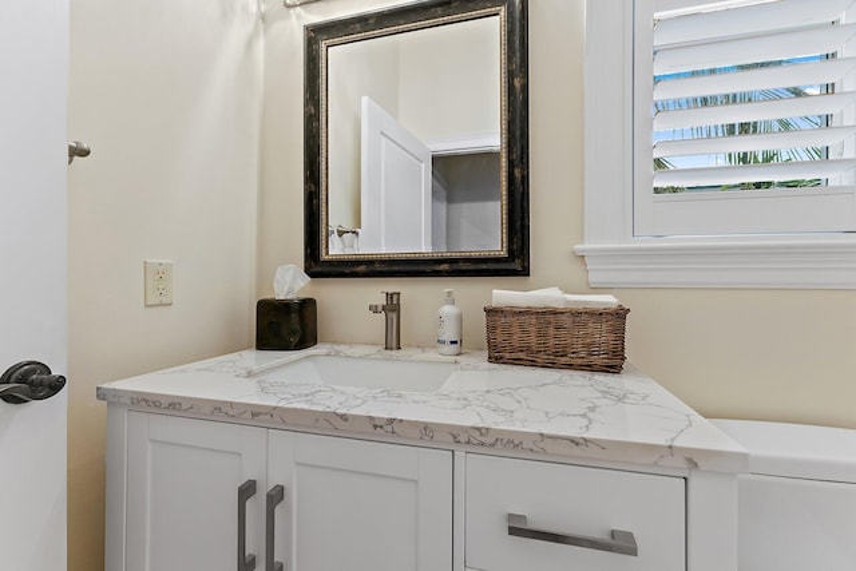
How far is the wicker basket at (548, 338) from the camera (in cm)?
99.2
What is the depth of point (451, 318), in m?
1.163
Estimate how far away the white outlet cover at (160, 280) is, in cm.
108.4
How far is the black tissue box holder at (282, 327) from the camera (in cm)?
122.5
